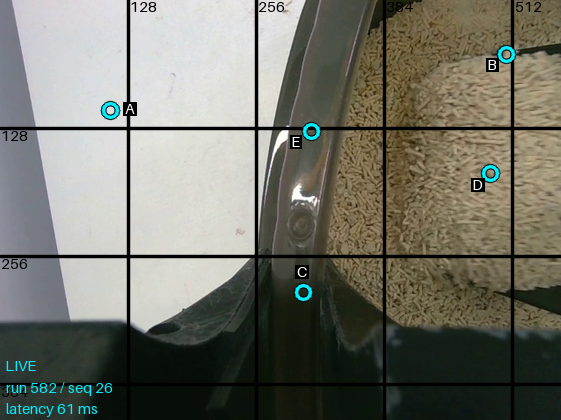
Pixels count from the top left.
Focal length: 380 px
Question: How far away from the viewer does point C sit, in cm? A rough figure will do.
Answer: approx. 10cm

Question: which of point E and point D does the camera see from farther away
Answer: point D

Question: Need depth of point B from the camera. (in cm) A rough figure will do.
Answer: approx. 21cm

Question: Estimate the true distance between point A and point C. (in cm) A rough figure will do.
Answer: approx. 35cm

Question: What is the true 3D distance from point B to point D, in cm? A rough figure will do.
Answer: approx. 7cm

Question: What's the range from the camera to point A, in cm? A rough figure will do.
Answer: approx. 38cm

